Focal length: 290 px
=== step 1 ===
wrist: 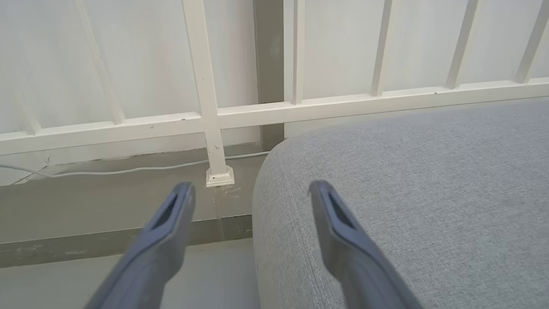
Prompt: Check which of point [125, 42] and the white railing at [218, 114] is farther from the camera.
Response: point [125, 42]

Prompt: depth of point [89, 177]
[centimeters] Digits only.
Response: 76.3

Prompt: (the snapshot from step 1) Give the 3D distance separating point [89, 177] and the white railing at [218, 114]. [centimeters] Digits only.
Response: 43.8

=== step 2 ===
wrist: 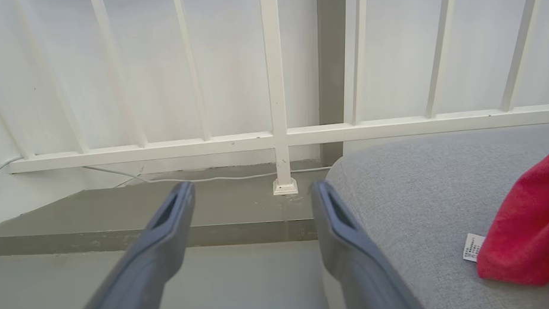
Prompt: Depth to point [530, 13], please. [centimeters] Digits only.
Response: 68.8

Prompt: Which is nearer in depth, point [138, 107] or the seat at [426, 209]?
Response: seat at [426, 209]

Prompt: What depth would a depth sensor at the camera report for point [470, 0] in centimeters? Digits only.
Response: 87.9

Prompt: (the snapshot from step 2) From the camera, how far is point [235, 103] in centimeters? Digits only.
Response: 100.8

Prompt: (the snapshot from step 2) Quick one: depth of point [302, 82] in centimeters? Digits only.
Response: 98.8

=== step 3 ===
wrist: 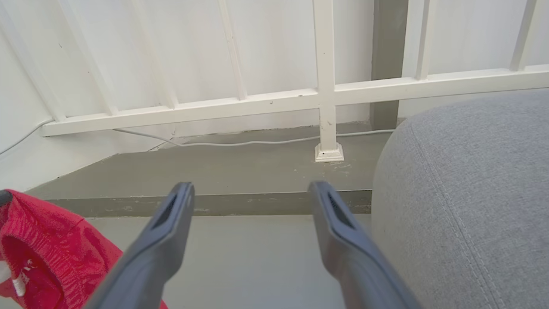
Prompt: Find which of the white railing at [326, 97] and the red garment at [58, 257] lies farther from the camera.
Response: white railing

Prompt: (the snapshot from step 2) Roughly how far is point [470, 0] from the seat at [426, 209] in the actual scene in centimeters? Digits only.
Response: 82.2

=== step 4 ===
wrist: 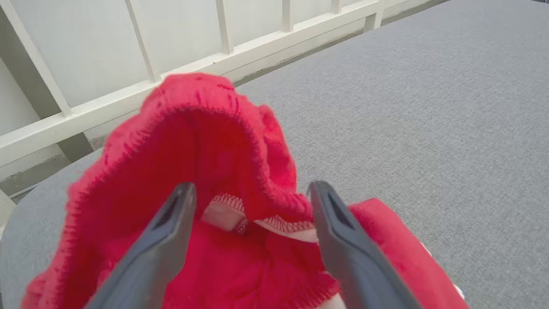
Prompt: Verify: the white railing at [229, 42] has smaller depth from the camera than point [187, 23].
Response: Yes

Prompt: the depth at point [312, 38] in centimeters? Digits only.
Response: 80.5

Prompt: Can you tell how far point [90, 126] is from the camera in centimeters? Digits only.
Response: 54.0

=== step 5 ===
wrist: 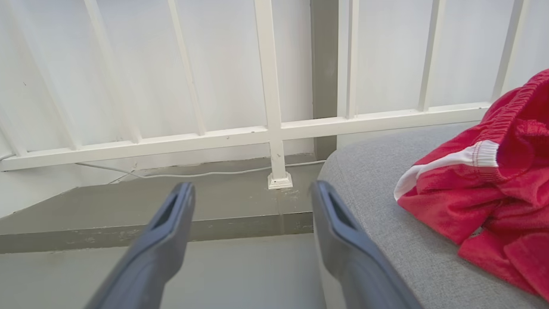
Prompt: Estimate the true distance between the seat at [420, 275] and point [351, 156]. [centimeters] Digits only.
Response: 23.7

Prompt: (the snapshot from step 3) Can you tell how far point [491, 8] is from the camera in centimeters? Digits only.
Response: 77.8

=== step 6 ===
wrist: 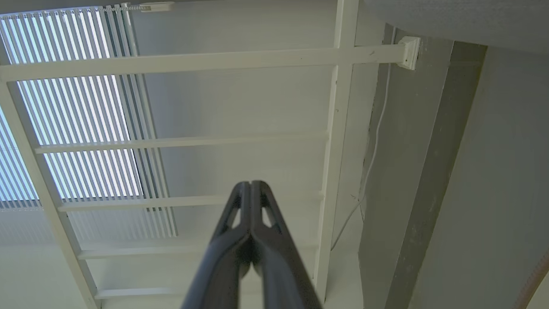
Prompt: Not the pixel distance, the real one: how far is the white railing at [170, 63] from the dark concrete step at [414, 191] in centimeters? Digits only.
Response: 66.3

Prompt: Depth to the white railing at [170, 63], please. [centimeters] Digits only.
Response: 67.2

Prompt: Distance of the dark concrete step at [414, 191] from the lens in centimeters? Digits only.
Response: 74.9

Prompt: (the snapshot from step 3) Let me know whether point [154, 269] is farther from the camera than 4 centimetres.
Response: Yes

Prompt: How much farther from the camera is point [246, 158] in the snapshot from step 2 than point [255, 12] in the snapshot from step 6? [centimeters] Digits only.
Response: 19.3

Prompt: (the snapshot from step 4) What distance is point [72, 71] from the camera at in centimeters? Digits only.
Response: 66.6

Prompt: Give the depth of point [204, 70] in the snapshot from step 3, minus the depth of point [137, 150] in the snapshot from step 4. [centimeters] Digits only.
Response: 85.3

